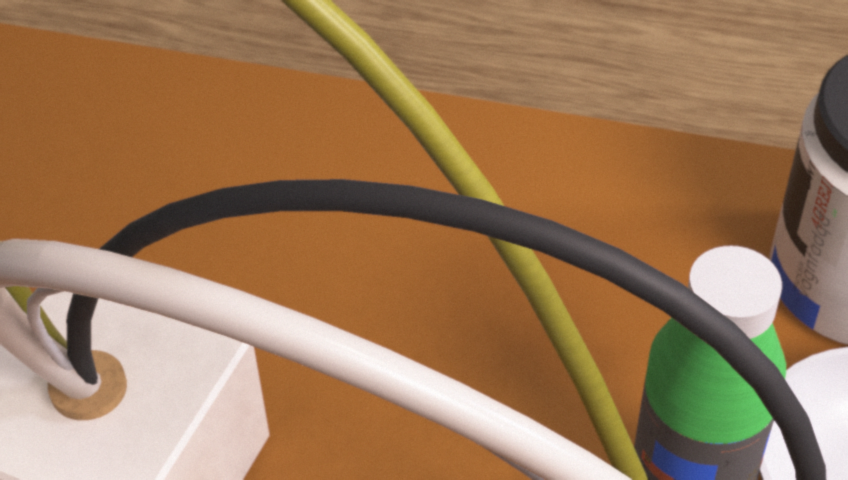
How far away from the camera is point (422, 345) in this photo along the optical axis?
2.211ft

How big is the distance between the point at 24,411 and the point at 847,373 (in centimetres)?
33.6

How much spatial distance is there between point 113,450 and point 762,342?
0.238 meters

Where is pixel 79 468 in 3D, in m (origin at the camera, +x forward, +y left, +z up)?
(0.552, 0.126, -0.084)

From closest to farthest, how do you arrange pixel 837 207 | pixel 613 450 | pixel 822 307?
1. pixel 613 450
2. pixel 837 207
3. pixel 822 307

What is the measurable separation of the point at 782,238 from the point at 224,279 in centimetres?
25.4

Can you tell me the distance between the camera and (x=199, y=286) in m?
0.418

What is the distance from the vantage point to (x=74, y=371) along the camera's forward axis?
1.811 ft

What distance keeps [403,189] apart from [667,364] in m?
0.169

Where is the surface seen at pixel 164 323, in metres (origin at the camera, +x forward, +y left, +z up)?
(0.594, 0.102, -0.033)

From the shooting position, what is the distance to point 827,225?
62.2 centimetres

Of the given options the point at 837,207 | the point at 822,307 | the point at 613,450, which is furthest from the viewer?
the point at 822,307

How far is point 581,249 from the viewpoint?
383mm

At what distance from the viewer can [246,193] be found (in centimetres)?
41.5

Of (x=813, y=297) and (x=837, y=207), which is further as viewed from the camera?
(x=813, y=297)

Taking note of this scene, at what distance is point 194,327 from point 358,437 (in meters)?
0.094

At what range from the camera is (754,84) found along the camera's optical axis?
5.433 feet

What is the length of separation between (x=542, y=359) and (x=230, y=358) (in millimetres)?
153

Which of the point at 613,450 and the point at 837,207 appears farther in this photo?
the point at 837,207

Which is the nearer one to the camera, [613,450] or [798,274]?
[613,450]

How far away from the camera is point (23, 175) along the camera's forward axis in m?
0.745

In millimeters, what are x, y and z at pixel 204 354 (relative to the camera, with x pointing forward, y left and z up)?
(584, 85, -44)

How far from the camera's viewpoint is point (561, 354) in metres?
0.457
